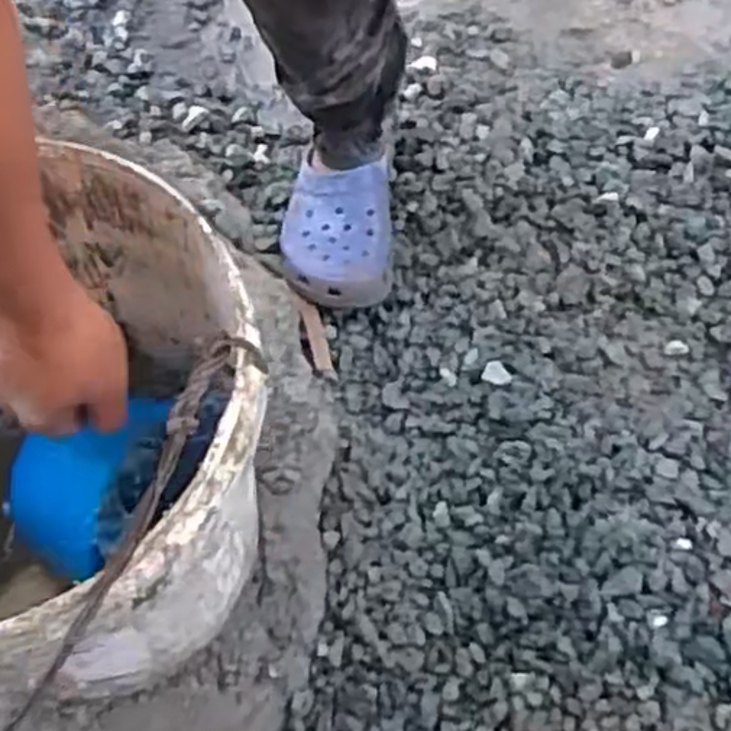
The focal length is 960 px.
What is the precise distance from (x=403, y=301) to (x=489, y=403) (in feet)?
0.527

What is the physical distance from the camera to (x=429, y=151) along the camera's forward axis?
1109 millimetres

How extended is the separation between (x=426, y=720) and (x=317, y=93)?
1.828 ft

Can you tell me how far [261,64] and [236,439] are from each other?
0.764 meters

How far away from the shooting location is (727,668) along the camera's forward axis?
800 millimetres

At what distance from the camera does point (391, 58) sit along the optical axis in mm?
945

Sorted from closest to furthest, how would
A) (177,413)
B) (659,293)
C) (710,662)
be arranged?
(177,413)
(710,662)
(659,293)

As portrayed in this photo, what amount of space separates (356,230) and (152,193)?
43.0 centimetres

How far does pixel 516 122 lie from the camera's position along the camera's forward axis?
111.0cm

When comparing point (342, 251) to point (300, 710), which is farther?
point (342, 251)

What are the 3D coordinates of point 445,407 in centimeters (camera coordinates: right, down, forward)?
(7.7, 3.8, 95.0)

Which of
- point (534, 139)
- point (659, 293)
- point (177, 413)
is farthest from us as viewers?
point (534, 139)

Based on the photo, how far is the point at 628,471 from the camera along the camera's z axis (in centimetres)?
85.8

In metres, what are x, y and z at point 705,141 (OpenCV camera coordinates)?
(0.382, -0.254, 1.071)

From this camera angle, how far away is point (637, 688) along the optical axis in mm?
791

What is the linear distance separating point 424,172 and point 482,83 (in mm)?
152

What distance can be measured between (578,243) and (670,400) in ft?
0.628

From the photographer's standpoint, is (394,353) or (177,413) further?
(394,353)

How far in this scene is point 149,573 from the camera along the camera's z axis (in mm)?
509

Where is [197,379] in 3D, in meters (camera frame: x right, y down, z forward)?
(-0.091, 0.006, 0.524)

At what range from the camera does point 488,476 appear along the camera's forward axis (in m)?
0.896

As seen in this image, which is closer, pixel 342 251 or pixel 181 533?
pixel 181 533

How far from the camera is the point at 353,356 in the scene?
0.997 m
